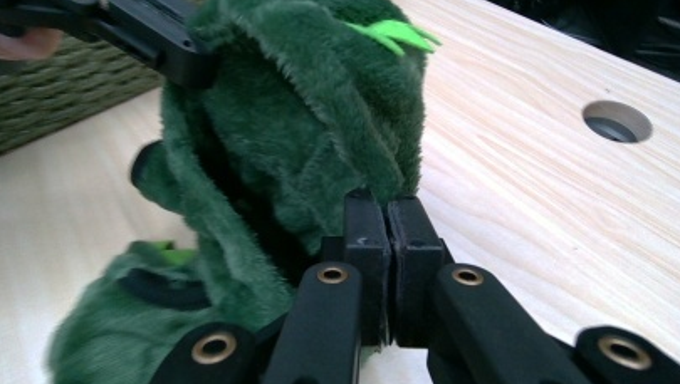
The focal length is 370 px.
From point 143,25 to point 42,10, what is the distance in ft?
0.097

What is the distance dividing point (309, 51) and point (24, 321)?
23.3 cm

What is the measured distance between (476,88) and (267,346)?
1.020 ft

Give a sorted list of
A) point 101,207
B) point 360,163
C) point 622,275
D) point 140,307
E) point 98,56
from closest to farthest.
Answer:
point 360,163, point 140,307, point 622,275, point 101,207, point 98,56

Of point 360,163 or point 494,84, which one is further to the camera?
point 494,84

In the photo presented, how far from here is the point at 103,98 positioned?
0.314 m

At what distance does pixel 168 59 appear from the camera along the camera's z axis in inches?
5.42

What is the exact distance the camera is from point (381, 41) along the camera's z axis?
0.124 meters

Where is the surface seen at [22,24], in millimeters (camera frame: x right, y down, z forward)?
(-104, -55, 120)

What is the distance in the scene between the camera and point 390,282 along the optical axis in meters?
0.079

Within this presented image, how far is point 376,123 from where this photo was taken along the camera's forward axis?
0.109 metres

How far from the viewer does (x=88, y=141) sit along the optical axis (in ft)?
0.986

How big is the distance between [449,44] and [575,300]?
262mm

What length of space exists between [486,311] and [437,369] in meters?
0.021

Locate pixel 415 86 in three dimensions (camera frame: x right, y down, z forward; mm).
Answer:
(24, -34, 116)

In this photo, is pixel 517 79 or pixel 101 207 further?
pixel 517 79

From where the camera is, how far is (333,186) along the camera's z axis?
0.112m

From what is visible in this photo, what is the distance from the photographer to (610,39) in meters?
1.178

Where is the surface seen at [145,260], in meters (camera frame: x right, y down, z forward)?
(-0.114, 0.040, 0.213)

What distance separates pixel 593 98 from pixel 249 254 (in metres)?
0.322

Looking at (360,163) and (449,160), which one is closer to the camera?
(360,163)

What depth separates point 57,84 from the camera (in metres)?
0.288

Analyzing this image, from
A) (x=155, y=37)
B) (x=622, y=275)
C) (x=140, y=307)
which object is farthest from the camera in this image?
(x=622, y=275)
